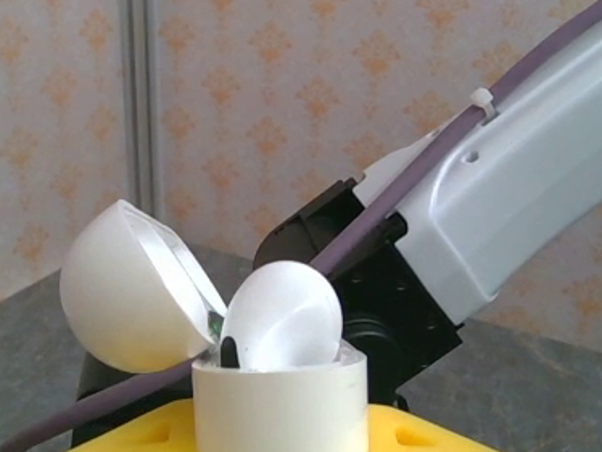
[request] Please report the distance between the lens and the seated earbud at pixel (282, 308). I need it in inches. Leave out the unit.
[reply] 2.9
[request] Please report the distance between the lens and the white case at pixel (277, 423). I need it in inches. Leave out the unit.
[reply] 2.6
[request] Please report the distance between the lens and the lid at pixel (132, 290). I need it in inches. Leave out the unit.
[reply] 2.7
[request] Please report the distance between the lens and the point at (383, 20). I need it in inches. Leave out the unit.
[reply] 28.7
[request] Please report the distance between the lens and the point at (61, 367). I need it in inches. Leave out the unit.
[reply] 24.3
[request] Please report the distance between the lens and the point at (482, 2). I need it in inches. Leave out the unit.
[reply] 26.7
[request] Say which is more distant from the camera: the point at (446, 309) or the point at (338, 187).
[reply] point at (338, 187)
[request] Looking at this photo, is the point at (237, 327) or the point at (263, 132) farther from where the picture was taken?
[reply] point at (263, 132)
